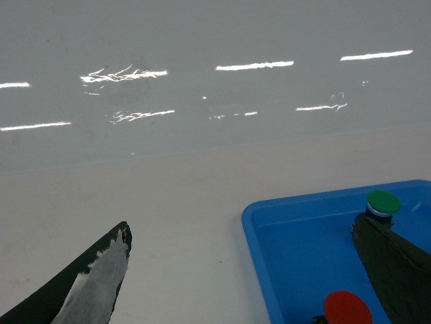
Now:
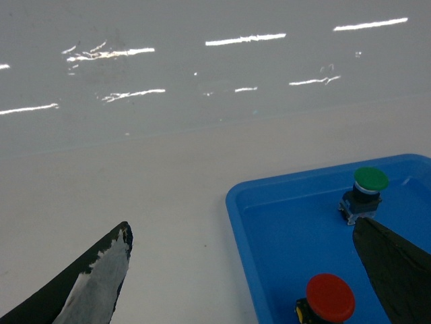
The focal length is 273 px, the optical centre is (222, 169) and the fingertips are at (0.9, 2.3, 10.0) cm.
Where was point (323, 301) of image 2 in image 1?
[341, 316]
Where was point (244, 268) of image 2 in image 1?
[260, 285]
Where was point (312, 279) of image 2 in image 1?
[329, 295]
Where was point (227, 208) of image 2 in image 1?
[243, 225]
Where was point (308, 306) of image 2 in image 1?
[326, 321]
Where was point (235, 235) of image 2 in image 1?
[251, 252]
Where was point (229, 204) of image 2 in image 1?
[244, 222]
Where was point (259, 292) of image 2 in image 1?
[275, 309]
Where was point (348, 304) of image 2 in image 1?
[366, 321]
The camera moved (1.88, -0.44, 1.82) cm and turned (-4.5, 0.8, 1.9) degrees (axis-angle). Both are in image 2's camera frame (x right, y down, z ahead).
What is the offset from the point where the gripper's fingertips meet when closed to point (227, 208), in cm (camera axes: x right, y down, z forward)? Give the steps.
Match in image 1: (243, 225)
Lens distortion: small
Without the rotation = (243, 225) rotated by (4.5, -0.8, -1.9) degrees = (240, 202)
Shift in x = 240 - 227 = 13 px
Pixels from centre = 240 - 222 = 18 px
Depth = (focal length * move right - pixels from centre * move ahead) / shift = (273 * 1.88 - 18 * 1.82) / 13 = (513.24 - 32.76) / 13 = 480.48 / 13 = 37.0 cm
Right of the camera = (x - centre x) * depth / focal length = (227 - 222) * 37.0 / 273 = 0.7 cm
Down from the camera = (y - centre y) * depth / focal length = (208 - 169) * 37.0 / 273 = 5.3 cm
Offset = (right, down, depth) - fingertips = (0.7, 5.3, 37.0) - (0.9, 2.3, 10.0) = (-0.2, 3.0, 27.0) cm
Would closing now pinch that exact spot? no
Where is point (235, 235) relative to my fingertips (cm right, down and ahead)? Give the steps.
Match in image 1: (251, 252)
Lens distortion: small
Without the rotation = (251, 252) rotated by (4.5, -0.8, -1.9) degrees = (249, 228)
Shift in x = 249 - 235 = 14 px
Pixels from centre = 249 - 222 = 27 px
Depth = (focal length * move right - pixels from centre * move ahead) / shift = (273 * 1.88 - 27 * 1.82) / 14 = (513.24 - 49.14) / 14 = 464.1 / 14 = 33.1 cm
Right of the camera = (x - centre x) * depth / focal length = (235 - 222) * 33.1 / 273 = 1.6 cm
Down from the camera = (y - centre y) * depth / focal length = (235 - 169) * 33.1 / 273 = 8.0 cm
Offset = (right, down, depth) - fingertips = (1.6, 8.0, 33.1) - (0.9, 2.3, 10.0) = (0.7, 5.7, 23.1) cm
Would closing now pinch that exact spot? no
